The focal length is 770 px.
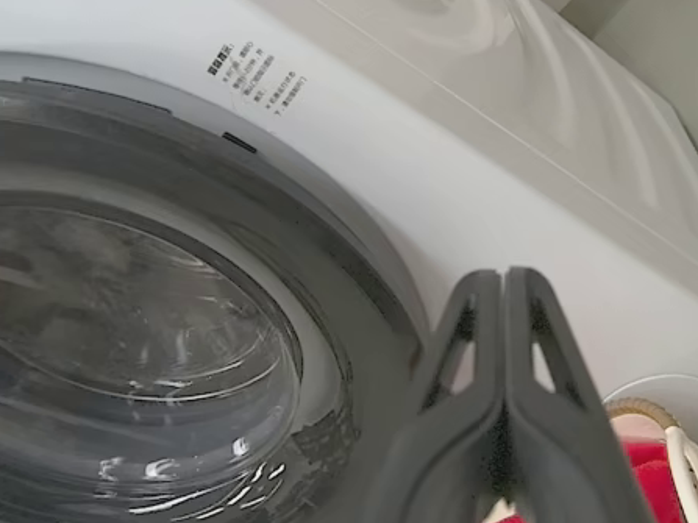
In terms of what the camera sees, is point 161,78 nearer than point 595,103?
Yes

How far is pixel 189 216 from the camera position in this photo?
17.31 inches

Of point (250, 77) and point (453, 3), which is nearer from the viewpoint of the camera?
point (250, 77)

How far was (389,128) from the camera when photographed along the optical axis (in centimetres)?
42.5

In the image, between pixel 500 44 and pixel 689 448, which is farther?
pixel 500 44

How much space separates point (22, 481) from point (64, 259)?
0.22 meters

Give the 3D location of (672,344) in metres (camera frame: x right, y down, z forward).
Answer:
(0.221, 0.058, 0.509)

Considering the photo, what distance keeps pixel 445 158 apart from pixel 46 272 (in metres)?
0.28

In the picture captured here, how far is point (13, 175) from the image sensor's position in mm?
434

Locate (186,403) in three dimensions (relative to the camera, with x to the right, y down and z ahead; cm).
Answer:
(-12.1, 10.7, 63.4)

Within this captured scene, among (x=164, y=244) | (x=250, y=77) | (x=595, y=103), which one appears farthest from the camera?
(x=595, y=103)

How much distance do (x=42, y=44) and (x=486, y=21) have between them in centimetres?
32.0

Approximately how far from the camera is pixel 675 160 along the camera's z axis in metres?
0.63

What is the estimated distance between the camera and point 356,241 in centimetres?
43.2

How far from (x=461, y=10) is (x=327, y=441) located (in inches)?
12.98

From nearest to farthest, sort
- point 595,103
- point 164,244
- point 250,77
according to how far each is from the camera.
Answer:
point 250,77, point 164,244, point 595,103

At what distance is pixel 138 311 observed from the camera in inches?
22.81

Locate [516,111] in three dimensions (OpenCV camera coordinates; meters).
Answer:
(0.109, -0.098, 0.490)

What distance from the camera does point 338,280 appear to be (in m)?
0.45

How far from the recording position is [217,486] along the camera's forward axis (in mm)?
651

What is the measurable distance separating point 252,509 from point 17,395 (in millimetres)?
199

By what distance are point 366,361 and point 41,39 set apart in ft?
0.84

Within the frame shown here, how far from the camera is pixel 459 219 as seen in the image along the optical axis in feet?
1.51
